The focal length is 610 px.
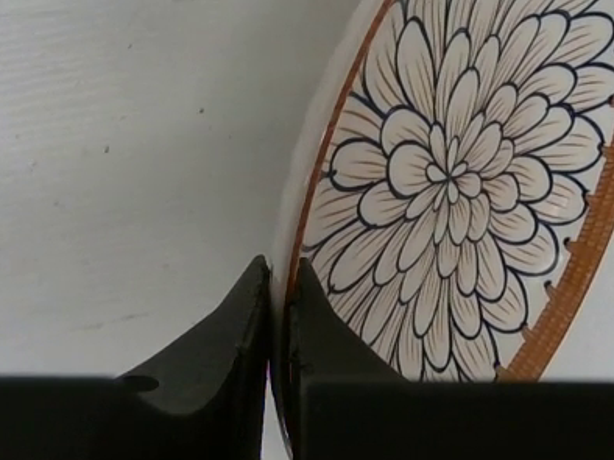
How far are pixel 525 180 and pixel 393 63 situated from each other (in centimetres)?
8.6

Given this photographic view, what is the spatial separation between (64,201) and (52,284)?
0.04m

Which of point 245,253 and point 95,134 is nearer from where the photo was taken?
point 95,134

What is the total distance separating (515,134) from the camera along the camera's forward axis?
0.22 metres

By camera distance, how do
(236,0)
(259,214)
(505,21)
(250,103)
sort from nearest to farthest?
1. (505,21)
2. (236,0)
3. (250,103)
4. (259,214)

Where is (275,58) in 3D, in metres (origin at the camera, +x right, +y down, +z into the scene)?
(-0.012, -0.064, 0.226)

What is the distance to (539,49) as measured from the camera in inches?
8.01

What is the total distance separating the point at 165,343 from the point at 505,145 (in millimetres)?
173

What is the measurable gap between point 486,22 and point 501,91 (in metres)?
0.03

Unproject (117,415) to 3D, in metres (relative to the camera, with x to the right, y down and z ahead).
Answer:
(-0.013, 0.012, 0.041)

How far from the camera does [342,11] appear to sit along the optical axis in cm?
22.4

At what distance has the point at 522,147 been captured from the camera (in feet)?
0.73

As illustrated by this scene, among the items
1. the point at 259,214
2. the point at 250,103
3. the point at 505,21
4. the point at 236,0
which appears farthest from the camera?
the point at 259,214

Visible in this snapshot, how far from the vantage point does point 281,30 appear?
0.725 ft

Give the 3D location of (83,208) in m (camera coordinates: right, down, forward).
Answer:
(-0.087, -0.009, 0.238)

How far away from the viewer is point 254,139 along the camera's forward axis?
0.24 meters

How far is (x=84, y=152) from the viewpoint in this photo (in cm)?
22.6

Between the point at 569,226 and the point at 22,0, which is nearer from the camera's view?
the point at 22,0

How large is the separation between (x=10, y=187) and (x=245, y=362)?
17.5cm

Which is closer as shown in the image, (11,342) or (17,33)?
(17,33)

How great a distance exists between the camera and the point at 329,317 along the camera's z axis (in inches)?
4.18

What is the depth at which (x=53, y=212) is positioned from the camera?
23.6 centimetres

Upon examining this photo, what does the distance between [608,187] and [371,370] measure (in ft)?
0.65
